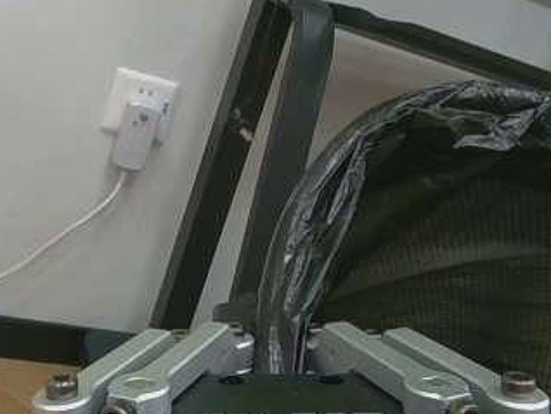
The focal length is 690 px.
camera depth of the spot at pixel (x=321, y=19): 66 cm
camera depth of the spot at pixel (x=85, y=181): 89 cm
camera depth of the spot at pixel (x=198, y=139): 92 cm
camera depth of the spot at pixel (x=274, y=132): 66 cm
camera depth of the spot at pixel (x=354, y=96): 97 cm
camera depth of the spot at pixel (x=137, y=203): 93 cm
